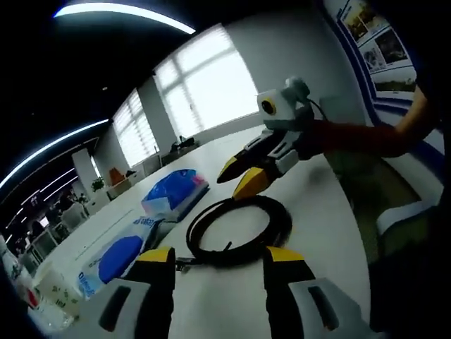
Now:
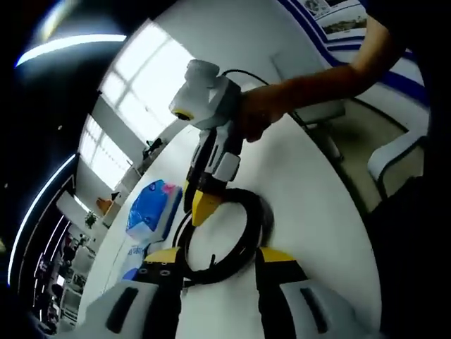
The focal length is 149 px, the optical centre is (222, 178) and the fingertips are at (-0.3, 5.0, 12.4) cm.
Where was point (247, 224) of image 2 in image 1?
[269, 224]
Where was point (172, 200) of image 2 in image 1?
[198, 191]
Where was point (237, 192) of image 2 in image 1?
[265, 199]
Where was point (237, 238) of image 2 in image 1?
[258, 232]
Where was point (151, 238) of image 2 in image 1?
[166, 214]
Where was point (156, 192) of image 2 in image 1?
[186, 178]
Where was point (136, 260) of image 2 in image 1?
[141, 229]
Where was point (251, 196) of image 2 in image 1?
[278, 205]
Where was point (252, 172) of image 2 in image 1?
[284, 188]
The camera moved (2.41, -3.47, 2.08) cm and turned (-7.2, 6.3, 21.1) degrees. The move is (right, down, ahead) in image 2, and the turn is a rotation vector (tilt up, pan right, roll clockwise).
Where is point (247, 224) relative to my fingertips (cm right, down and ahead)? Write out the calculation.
In image 1: (269, 224)
Lens distortion: small
Without the rotation = (269, 224) rotated by (7.2, -6.3, -21.1) degrees = (260, 188)
Shift in y = 188 - 224 = -36 px
Pixels from centre = 188 - 178 = 10 px
Depth = (focal length × move down - pixels from centre × move ahead) / shift = (149 × (-3.47) - 10 × 2.08) / (-36) = (-517.03 - 20.8) / (-36) = -537.83 / (-36) = 14.9 cm
Right of the camera = (x - centre x) × depth / focal length = (247 - 222) × 14.9 / 149 = 2.5 cm
Down from the camera = (y - centre y) × depth / focal length = (224 - 178) × 14.9 / 149 = 4.6 cm
Offset = (right, down, depth) - fingertips = (2.5, 4.6, 14.9) - (-0.3, 5.0, 12.4) = (2.8, -0.4, 2.5) cm
Between the fingers? no
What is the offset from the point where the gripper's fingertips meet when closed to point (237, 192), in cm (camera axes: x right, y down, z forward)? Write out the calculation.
In image 1: (265, 199)
Lens distortion: small
Without the rotation = (265, 199) rotated by (7.2, -6.3, -21.1) degrees = (249, 167)
Shift in y = 167 - 192 = -25 px
Pixels from centre = 167 - 178 = -11 px
Depth = (focal length × move down - pixels from centre × move ahead) / shift = (149 × (-3.47) - (-11) × 2.08) / (-25) = (-517.03 - (-22.88)) / (-25) = -494.15 / (-25) = 19.8 cm
Right of the camera = (x - centre x) × depth / focal length = (237 - 222) × 19.8 / 149 = 2.0 cm
Down from the camera = (y - centre y) × depth / focal length = (192 - 178) × 19.8 / 149 = 1.9 cm
Offset = (right, down, depth) - fingertips = (2.0, 1.9, 19.8) - (-0.3, 5.0, 12.4) = (2.3, -3.1, 7.4) cm
Between the fingers? no
